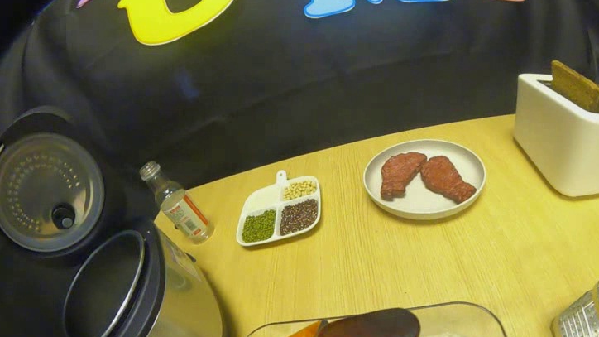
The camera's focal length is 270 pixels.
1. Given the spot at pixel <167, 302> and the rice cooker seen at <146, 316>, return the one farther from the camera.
The spot at pixel <167, 302>
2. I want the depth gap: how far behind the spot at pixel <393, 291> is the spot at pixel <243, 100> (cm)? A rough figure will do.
38 cm
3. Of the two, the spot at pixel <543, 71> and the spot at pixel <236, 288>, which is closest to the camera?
The spot at pixel <236, 288>
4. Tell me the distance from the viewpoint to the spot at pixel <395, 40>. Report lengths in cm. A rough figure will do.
54 cm
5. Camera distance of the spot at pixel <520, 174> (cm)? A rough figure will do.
33 cm
